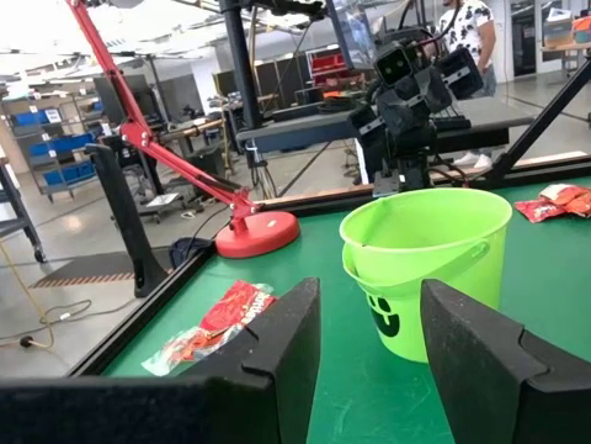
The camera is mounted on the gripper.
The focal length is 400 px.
Measured from the camera, pixel column 58, row 206 is 586 cm away.
The estimated depth of pixel column 186, row 218 from the camera is 422 cm.
In camera coordinates, pixel column 296, row 415 has a depth of 7 cm.
Pixel column 118, row 225 is farther from the camera than pixel column 553, row 246 by 224 cm.
Going straight from pixel column 118, row 225 to pixel column 58, row 206 covers 383 cm.
distance from pixel column 35, row 83 to pixel column 14, row 324 is roughly 355 cm
The z-distance from the camera to pixel column 14, row 324 is 281 cm.
The estimated depth of pixel column 35, row 83 from the camera is 514 cm.
